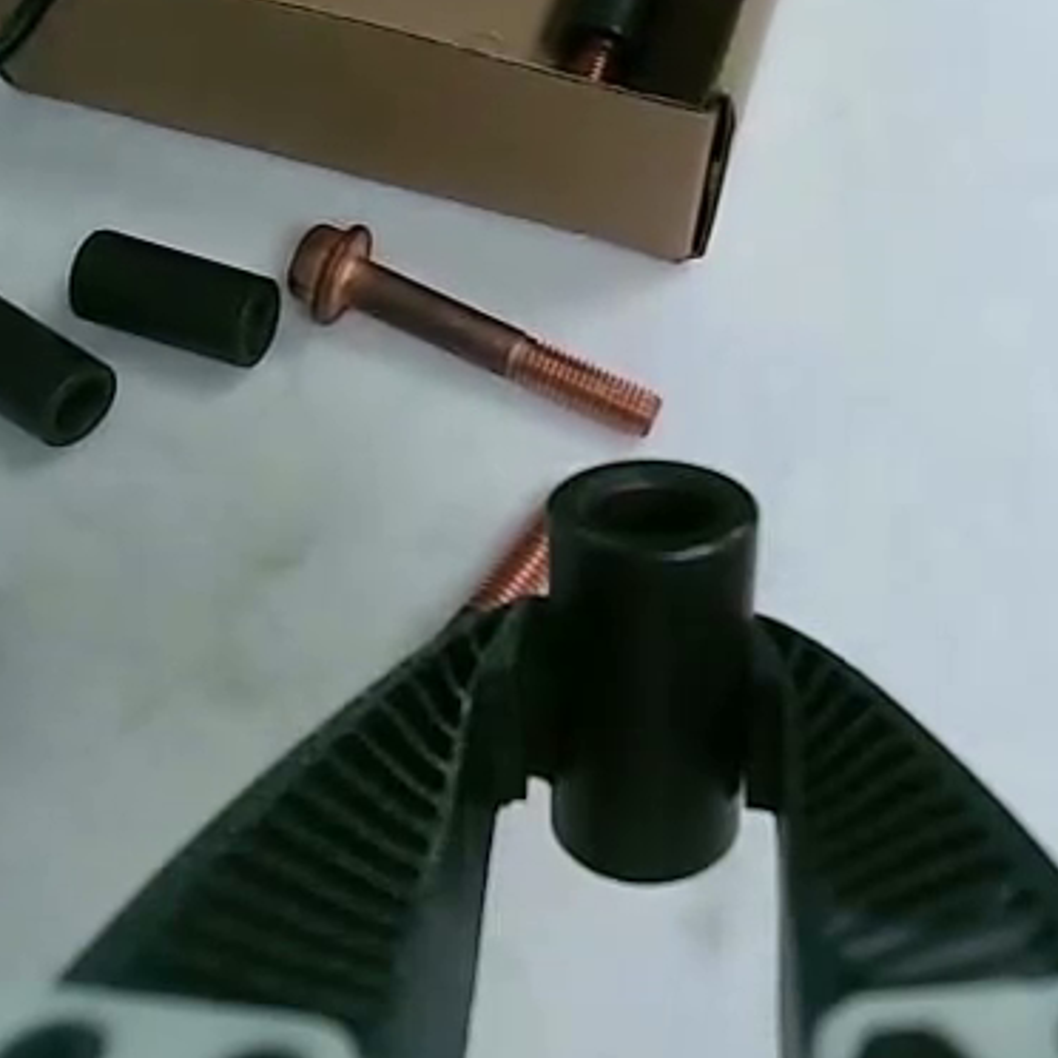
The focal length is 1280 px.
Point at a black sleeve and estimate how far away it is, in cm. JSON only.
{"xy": [655, 627], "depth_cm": 12.1}
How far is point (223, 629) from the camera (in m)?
0.232
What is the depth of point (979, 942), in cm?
8.8
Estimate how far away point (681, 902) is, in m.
0.220
